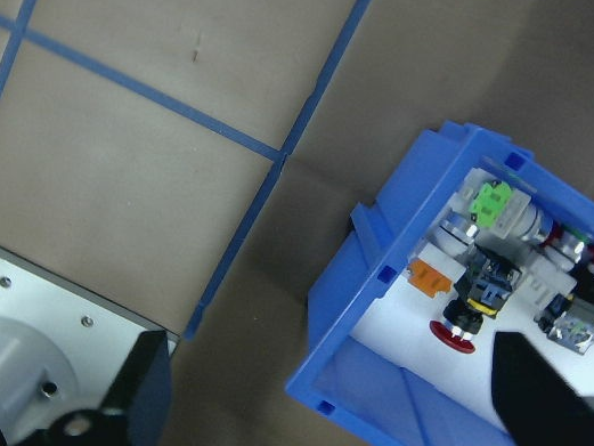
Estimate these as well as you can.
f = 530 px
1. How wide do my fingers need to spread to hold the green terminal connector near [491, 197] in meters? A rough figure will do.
0.02
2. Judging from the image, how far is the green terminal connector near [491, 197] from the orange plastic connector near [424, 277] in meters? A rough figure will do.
0.08
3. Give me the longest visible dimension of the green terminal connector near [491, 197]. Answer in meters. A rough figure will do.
0.03
